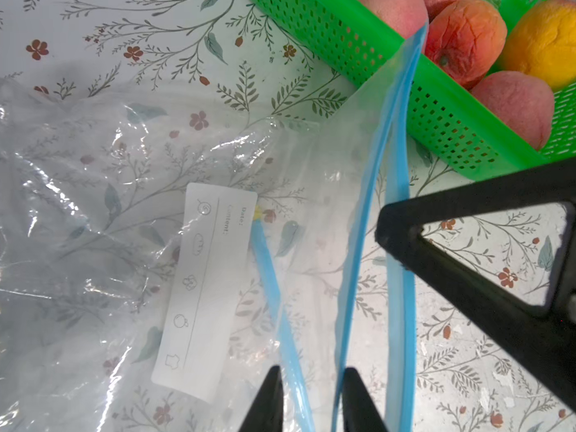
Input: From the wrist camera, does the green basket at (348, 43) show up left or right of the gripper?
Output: right
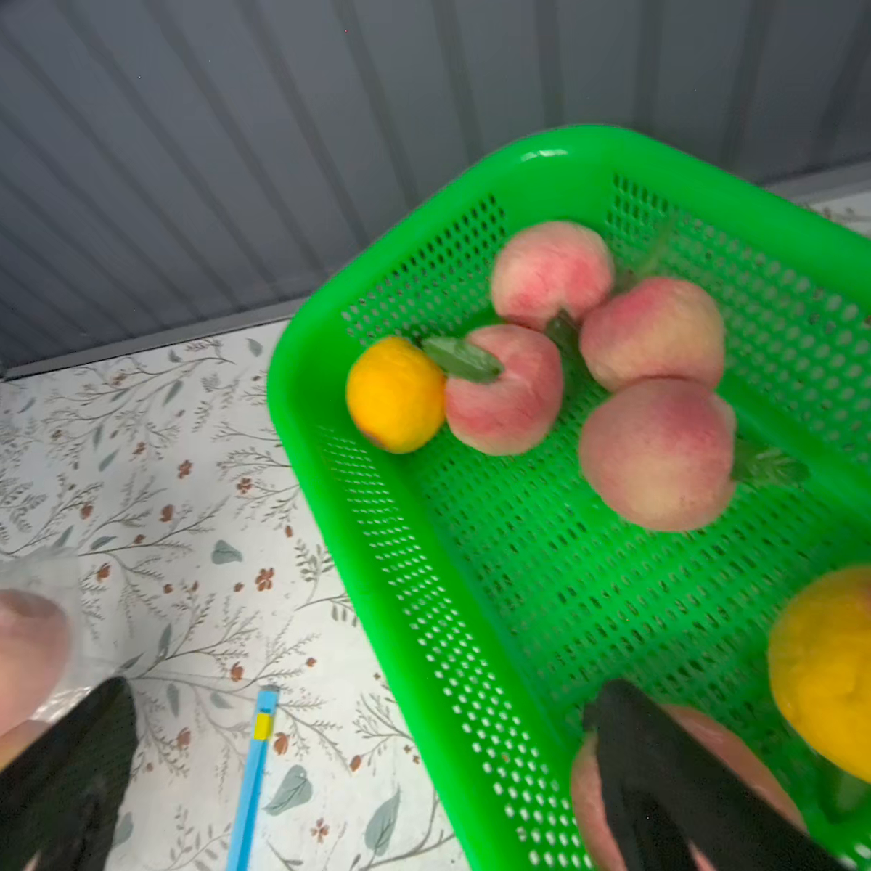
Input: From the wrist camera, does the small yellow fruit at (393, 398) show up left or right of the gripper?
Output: right
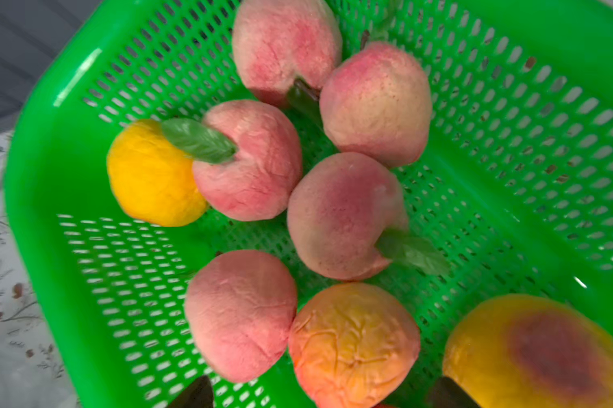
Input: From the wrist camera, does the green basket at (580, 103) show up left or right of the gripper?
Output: right
